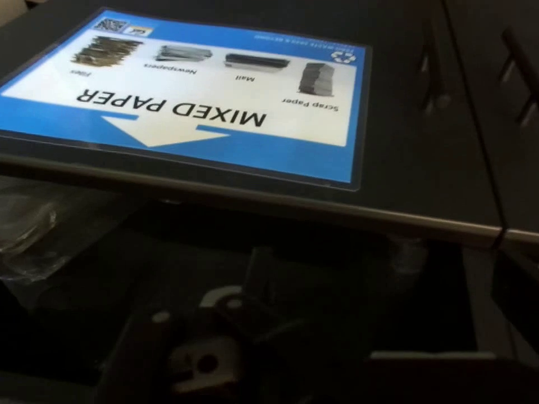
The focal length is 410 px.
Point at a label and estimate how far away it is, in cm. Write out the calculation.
Pixel: (233, 97)
Endpoints: (28, 66), (358, 117)
Span in pixels = √((358 - 28)² + (117 - 66)²) = 334 px
Real span ≈ 28.7 cm
Depth = focal length × real span / span in pixels = 410 × 28.7 / 334 = 35.2 cm
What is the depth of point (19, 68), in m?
0.353
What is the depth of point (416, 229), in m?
0.270
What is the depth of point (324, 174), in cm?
28.7
